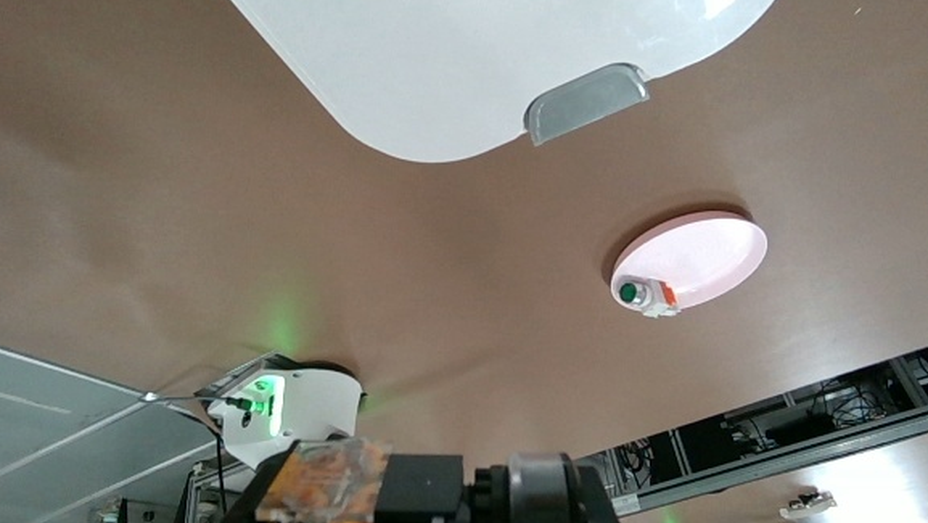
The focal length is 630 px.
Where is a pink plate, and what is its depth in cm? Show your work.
Pixel: (705, 253)
Opposite edges: (611, 286), (764, 235)
Size in pixels = sqrt((764 - 611)^2 + (286 - 235)^2) = 161 px
Real size ≈ 17.5 cm
Depth = focal length * real size / size in pixels = 630 * 17.5 / 161 = 68.5 cm
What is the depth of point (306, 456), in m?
0.14
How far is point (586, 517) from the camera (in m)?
0.13
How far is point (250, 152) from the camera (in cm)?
51.4
